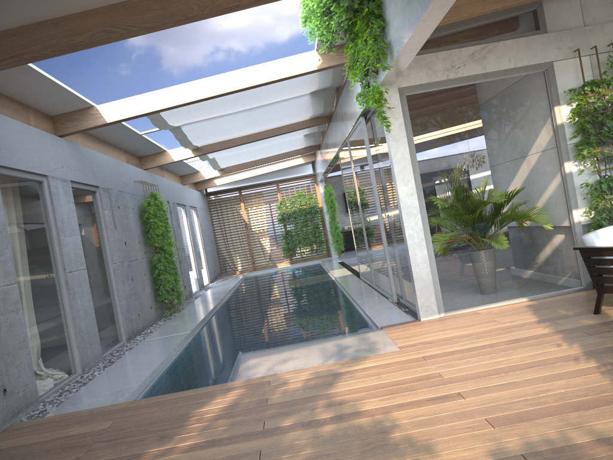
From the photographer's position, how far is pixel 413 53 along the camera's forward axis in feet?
16.2

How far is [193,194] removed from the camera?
16.7 m

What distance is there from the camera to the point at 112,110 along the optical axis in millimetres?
7200

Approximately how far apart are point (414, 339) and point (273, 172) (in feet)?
48.3

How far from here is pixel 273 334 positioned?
7265mm

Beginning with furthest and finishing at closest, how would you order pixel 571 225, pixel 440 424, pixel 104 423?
pixel 571 225 → pixel 104 423 → pixel 440 424

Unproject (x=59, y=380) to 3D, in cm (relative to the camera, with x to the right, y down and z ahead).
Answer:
(-280, 170, 602)

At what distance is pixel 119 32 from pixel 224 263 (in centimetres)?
1668

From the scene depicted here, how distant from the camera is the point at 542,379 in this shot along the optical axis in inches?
141

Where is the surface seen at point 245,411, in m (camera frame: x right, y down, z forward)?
(-0.46, 1.38, 4.02)

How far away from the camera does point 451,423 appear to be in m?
3.14

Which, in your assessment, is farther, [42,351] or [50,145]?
[50,145]

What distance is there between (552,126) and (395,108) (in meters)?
1.86

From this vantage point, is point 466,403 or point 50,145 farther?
point 50,145

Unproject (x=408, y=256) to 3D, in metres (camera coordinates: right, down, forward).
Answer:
(1.17, 0.30, 6.09)

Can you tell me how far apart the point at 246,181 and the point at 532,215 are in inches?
560

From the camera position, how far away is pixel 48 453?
3886mm

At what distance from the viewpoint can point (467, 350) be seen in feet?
15.0

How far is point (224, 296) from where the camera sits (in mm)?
12645

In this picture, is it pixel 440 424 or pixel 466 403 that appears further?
pixel 466 403

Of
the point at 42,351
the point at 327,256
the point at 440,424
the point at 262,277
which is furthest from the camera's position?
the point at 327,256

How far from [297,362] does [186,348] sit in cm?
273

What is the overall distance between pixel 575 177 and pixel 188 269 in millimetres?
10419
